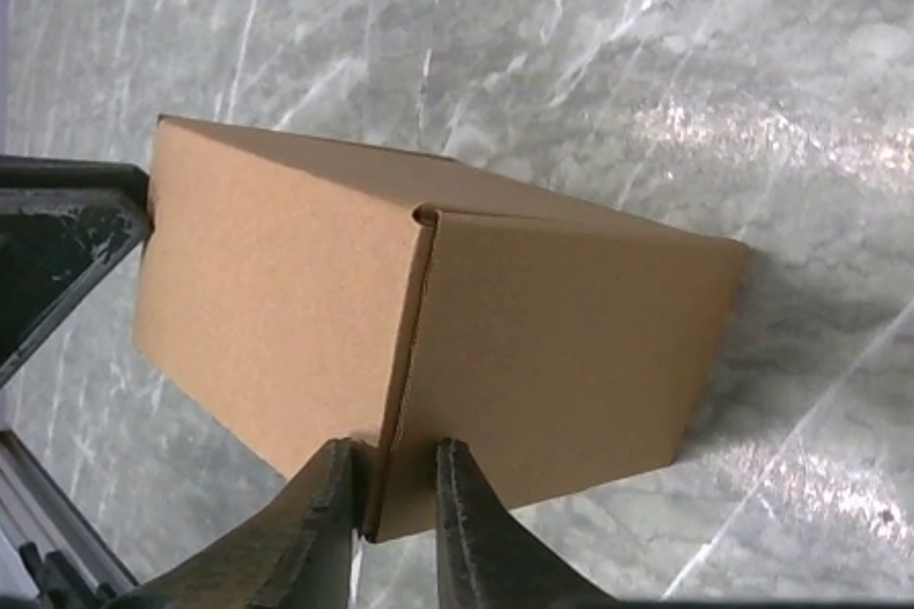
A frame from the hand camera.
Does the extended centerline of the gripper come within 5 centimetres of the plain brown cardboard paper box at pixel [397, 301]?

Yep.

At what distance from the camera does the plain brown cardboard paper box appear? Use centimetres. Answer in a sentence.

The camera is 13.1 centimetres from the plain brown cardboard paper box.

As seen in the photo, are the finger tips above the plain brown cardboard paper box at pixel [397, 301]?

Nope.

